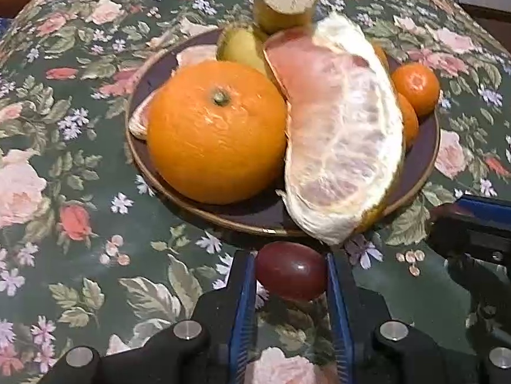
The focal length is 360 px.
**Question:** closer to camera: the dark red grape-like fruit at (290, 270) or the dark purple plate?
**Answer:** the dark red grape-like fruit

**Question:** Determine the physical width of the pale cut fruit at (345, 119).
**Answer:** around 4.9 cm

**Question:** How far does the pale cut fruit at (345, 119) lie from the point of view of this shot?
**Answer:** around 14.9 cm

